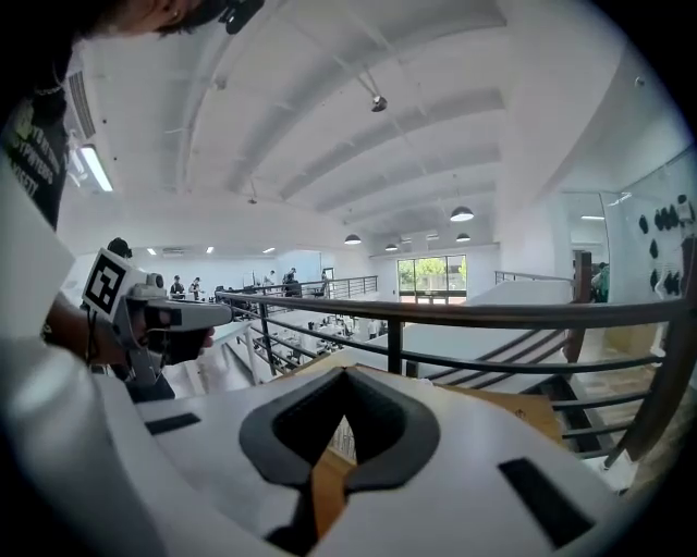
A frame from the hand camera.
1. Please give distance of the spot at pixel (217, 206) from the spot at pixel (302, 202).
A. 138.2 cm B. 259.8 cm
B. 259.8 cm
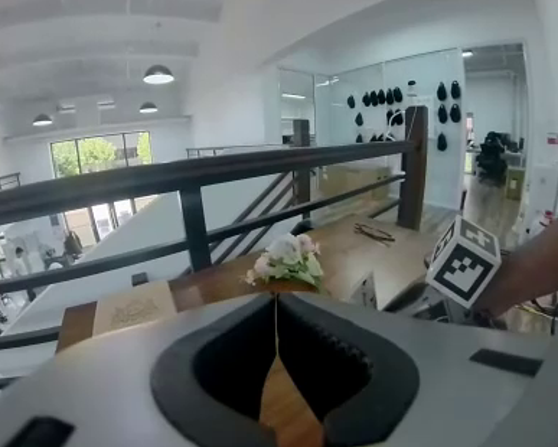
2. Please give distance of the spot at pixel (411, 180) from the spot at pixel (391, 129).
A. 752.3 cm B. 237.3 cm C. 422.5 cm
B. 237.3 cm
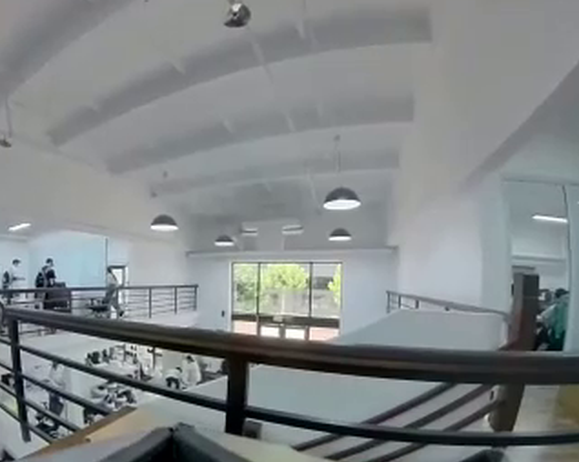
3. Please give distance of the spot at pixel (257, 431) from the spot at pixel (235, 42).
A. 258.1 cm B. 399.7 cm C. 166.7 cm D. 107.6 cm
B. 399.7 cm
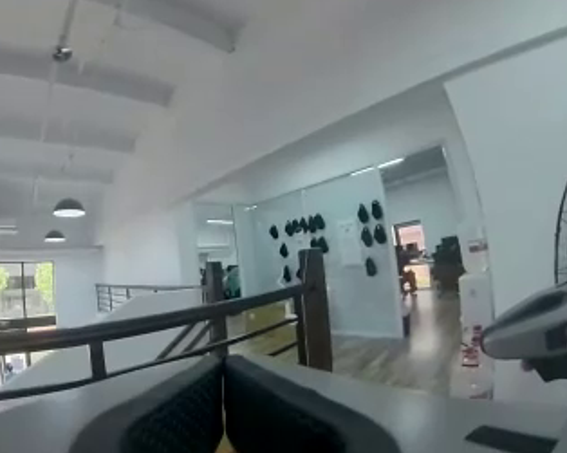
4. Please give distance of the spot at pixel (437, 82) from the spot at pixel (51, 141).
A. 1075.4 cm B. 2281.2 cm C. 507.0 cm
C. 507.0 cm
